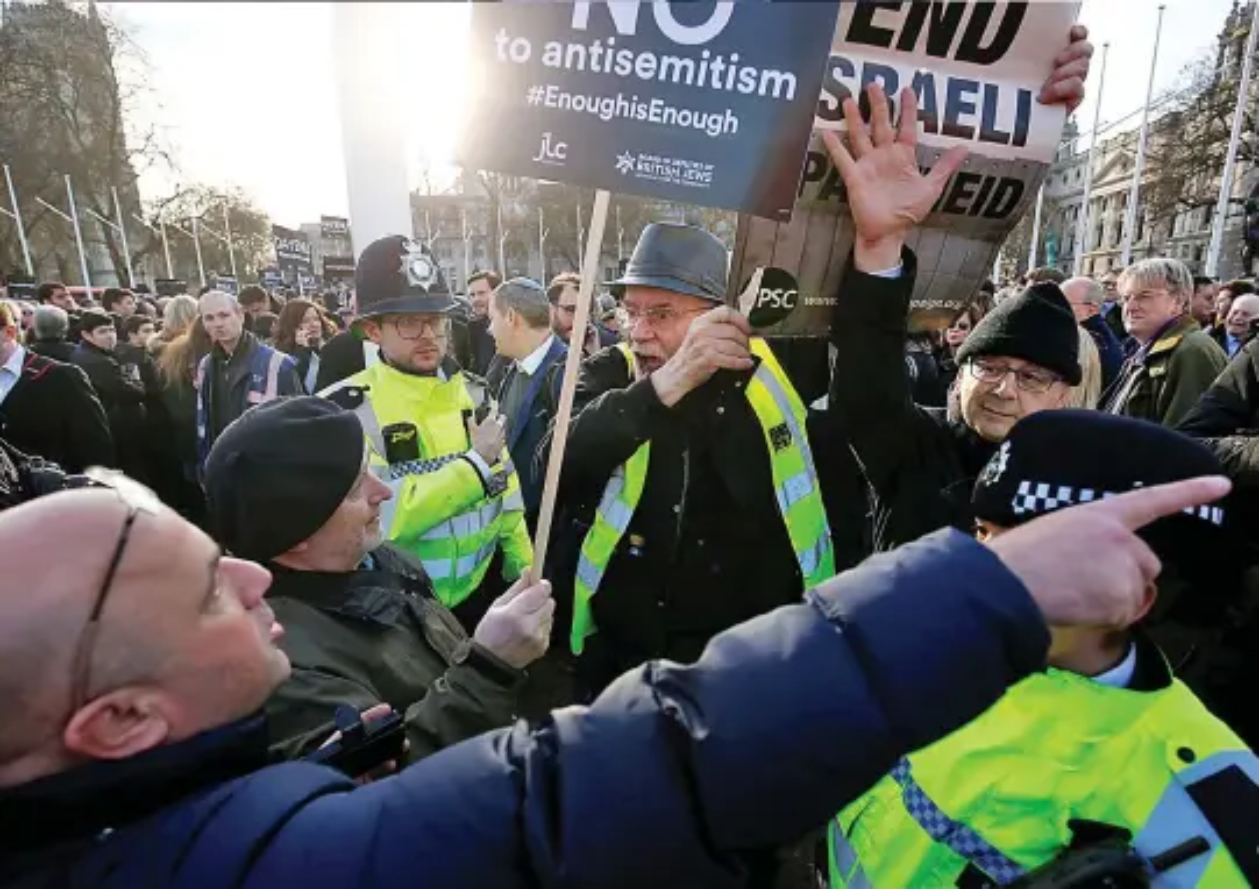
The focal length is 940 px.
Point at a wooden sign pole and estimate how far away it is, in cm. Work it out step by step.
Position in the image: (566, 385)
Edges: (534, 580), (603, 194)
Size in pixels = √((603 − 534)² + (580 − 194)²) = 392 px
Real size ≈ 53.4 cm
Distance = focal length × real size ÷ size in pixels = 940 × 53.4 ÷ 392 = 128.1 cm
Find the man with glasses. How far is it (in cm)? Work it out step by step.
Position in the image: (683, 471)
Edges: (669, 657), (696, 229)
Size in pixels = √((696 − 669)² + (657 − 229)²) = 429 px
Real size ≈ 83.9 cm
Distance = focal length × real size ÷ size in pixels = 940 × 83.9 ÷ 429 = 183.8 cm
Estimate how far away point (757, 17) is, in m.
1.206
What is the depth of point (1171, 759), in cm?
111.8
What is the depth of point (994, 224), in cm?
154.4
